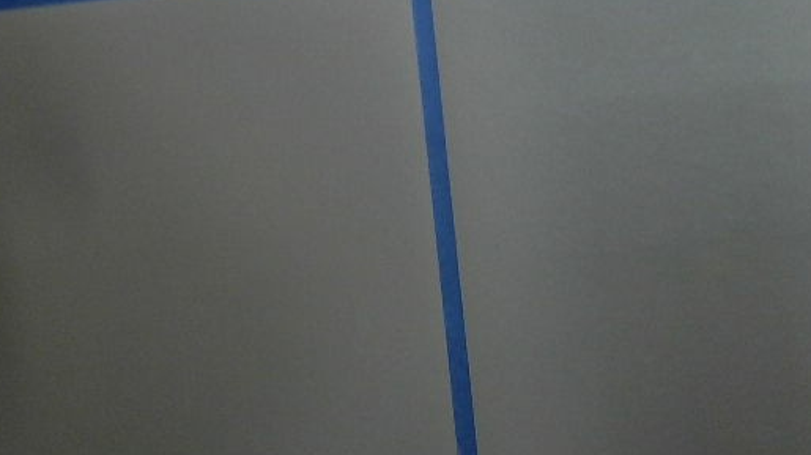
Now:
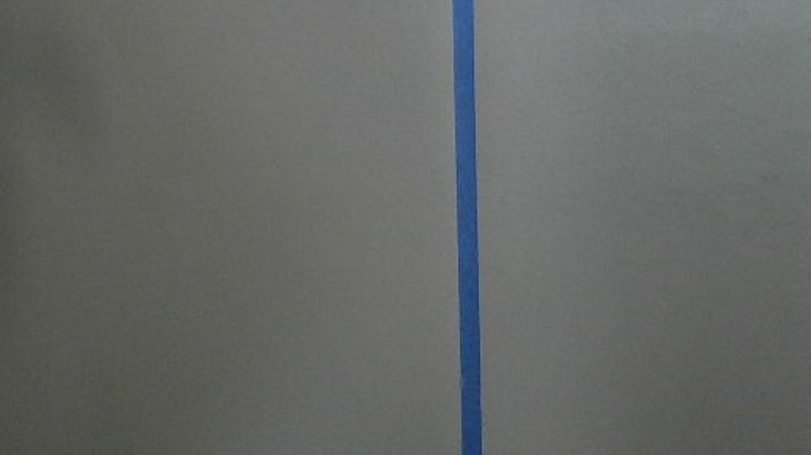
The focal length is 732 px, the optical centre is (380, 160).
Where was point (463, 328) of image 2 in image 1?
[456, 398]
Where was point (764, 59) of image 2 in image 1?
[721, 116]
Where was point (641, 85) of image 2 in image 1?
[607, 149]
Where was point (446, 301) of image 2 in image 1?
[437, 373]
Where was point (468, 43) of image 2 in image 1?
[438, 121]
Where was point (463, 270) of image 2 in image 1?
[451, 340]
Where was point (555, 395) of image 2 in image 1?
out of view
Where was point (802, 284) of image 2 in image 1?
[782, 330]
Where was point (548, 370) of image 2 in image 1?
[543, 435]
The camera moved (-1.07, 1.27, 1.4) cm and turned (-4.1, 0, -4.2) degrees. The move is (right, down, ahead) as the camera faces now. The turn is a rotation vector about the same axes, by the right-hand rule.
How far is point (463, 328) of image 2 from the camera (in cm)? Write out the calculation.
In image 1: (456, 398)
Lens distortion: small
Without the rotation = (456, 398) rotated by (4.1, 0, 4.2) degrees = (439, 346)
Shift in x = 439 - 463 = -24 px
Pixels from centre = 439 - 380 = 59 px
Depth = (focal length * move right - pixels from centre * move ahead) / shift = (732 * (-1.07) - 59 * 1.4) / (-24) = (-783.24 - 82.6) / (-24) = -865.84 / (-24) = 36.1 cm
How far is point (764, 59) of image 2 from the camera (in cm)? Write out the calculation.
In image 1: (721, 116)
Lens distortion: small
Without the rotation = (721, 116) rotated by (4.1, 0, 4.2) degrees = (727, 88)
Shift in x = 727 - 764 = -37 px
Pixels from centre = 727 - 380 = 347 px
Depth = (focal length * move right - pixels from centre * move ahead) / shift = (732 * (-1.07) - 347 * 1.4) / (-37) = (-783.24 - 485.8) / (-37) = -1269.04 / (-37) = 34.3 cm
